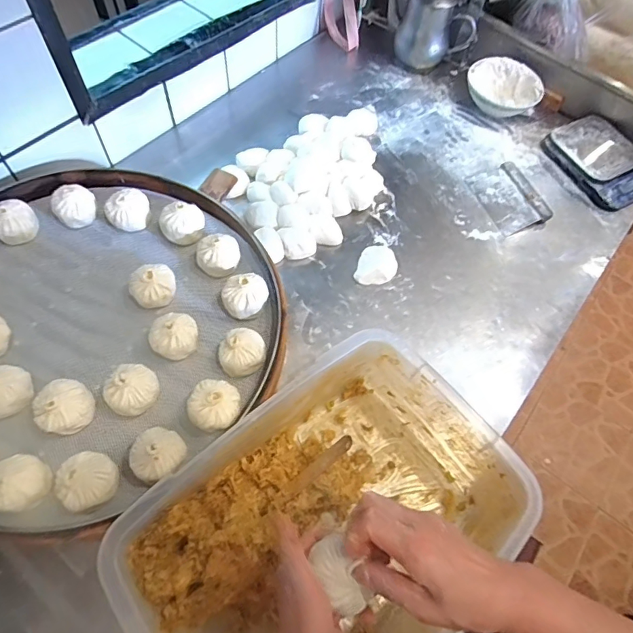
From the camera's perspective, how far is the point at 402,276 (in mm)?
751

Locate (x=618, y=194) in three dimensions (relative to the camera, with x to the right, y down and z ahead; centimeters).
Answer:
(58.7, -23.7, 86.6)

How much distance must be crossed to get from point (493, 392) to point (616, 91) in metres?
0.727

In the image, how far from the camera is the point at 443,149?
2.975 ft

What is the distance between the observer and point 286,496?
0.530 meters

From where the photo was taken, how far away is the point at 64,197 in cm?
63.3

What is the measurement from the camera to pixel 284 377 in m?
0.673

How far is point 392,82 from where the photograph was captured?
99.3 centimetres

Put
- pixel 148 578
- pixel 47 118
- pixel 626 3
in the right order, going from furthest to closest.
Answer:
pixel 626 3
pixel 47 118
pixel 148 578

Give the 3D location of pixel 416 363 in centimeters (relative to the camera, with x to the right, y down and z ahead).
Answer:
(12.1, 5.7, 53.8)

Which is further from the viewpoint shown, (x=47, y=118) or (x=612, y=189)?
(x=612, y=189)

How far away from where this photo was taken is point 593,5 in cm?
107.2

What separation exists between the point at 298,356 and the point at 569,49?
860 mm

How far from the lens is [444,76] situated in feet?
3.346

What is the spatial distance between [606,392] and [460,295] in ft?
3.772

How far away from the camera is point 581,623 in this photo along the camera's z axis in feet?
1.075

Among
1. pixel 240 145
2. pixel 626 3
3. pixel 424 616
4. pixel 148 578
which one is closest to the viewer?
pixel 424 616

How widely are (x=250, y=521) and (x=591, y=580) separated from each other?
1295 millimetres

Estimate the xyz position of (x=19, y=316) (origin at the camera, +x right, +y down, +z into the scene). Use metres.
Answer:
(-0.398, 0.000, 0.597)

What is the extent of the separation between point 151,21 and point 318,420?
2.549 ft

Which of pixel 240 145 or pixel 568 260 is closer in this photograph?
pixel 568 260

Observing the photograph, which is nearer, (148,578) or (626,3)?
(148,578)

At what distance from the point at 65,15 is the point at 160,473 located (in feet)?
6.180
